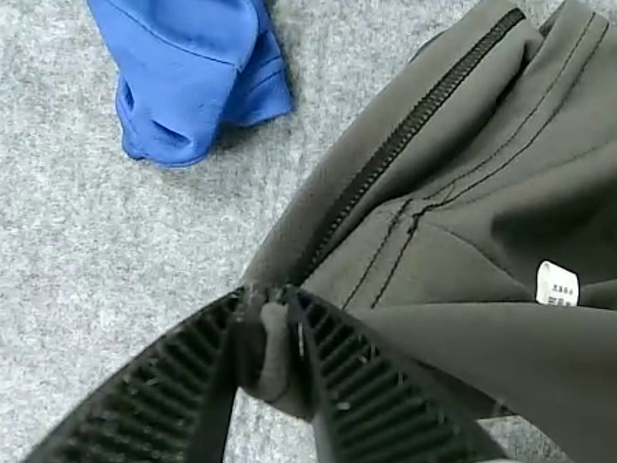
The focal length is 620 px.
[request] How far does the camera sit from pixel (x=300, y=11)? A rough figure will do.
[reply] around 27 centimetres
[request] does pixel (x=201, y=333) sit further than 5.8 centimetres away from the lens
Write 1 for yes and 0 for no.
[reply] 1
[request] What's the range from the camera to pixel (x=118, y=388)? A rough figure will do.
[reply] around 10 centimetres
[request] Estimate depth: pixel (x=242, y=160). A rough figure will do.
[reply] around 28 centimetres
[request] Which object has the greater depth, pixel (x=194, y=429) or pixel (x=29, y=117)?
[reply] pixel (x=29, y=117)
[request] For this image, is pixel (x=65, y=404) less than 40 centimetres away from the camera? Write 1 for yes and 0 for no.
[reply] 1
